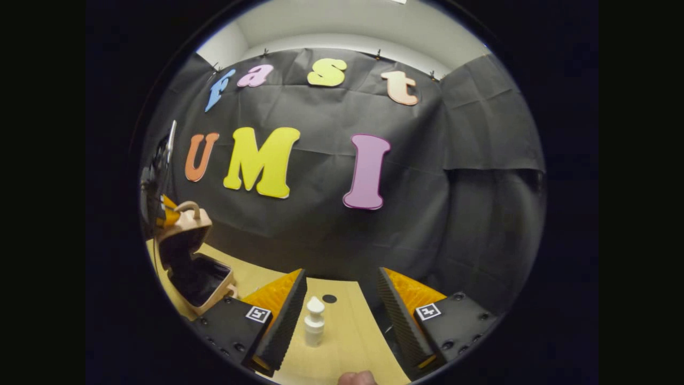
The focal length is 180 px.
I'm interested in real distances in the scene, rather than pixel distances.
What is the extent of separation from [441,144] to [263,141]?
81.6 cm

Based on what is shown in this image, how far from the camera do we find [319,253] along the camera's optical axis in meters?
0.707

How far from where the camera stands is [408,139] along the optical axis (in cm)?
65.8

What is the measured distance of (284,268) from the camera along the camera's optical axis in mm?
713

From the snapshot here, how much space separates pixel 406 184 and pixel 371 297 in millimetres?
625

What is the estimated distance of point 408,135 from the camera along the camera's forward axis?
653 mm

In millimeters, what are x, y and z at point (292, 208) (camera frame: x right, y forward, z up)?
(-185, 661, 3)

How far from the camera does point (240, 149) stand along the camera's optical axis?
627mm

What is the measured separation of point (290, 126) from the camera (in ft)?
2.062

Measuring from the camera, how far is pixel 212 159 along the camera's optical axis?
0.619 meters

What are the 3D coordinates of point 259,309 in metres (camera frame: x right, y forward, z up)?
(-0.040, 0.067, -0.057)

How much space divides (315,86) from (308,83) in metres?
0.045

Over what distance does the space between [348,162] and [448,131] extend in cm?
56.6

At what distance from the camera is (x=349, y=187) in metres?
0.663

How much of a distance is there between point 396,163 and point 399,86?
0.480 metres

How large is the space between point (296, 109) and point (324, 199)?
456 mm

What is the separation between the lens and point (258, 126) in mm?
624

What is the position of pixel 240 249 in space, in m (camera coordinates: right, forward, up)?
(-0.450, 0.681, -0.208)
